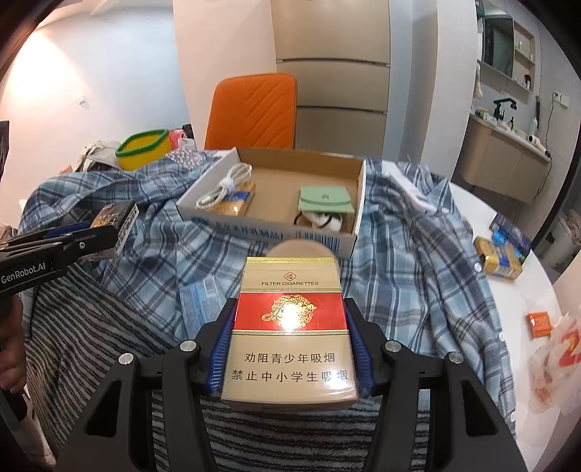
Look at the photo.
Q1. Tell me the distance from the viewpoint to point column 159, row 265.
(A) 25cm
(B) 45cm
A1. (A)

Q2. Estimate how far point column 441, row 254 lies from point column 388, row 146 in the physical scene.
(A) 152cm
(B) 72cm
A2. (A)

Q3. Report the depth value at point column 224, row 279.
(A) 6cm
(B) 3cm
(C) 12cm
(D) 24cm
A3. (D)

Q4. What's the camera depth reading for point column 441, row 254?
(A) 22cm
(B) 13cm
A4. (A)

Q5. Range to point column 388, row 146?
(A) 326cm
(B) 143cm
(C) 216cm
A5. (B)

